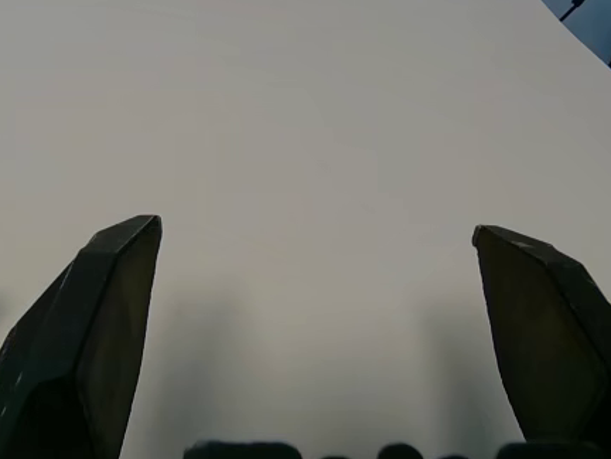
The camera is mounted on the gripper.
**Check: point (53, 438) nearer than 20 centimeters to camera? Format: JSON**
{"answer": true}

**Quick check: how far is point (79, 281) from point (545, 281)? (in centimetres) Format: JSON**
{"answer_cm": 8.0}

**How far away does point (514, 279) sit from the point where this was shot? (in centimetres) Format: JSON**
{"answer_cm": 11.0}

**What's the spatial distance between point (591, 364) and point (53, 438)? (in centimetres) Format: JSON**
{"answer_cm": 7.9}

**Give me the range from the camera to point (591, 364). (in centimetres) Format: JSON**
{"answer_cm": 8.5}

